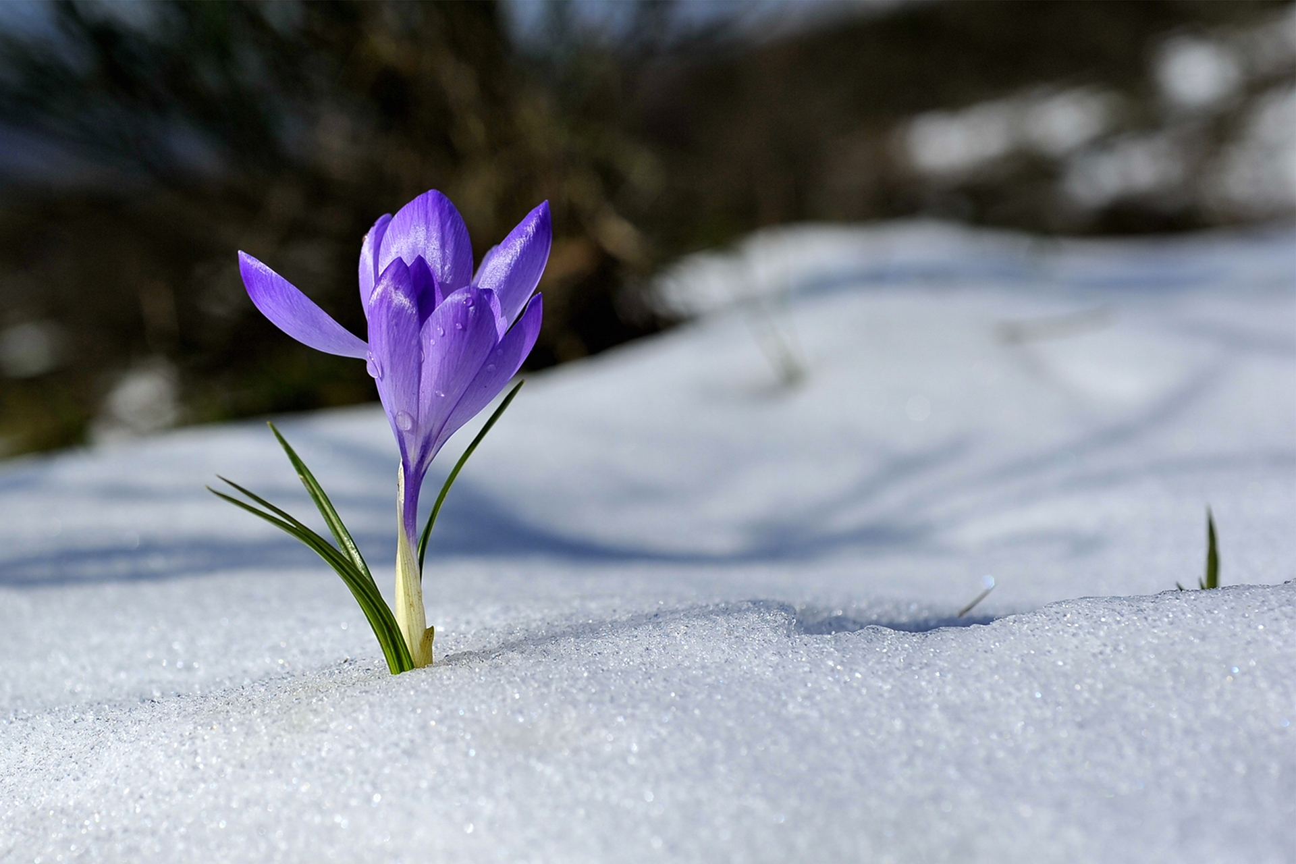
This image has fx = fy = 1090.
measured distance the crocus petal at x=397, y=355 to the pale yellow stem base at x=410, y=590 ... 5 centimeters
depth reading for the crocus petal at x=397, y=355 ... 21 centimeters
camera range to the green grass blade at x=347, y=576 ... 22 centimeters
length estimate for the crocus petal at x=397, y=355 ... 4 centimeters
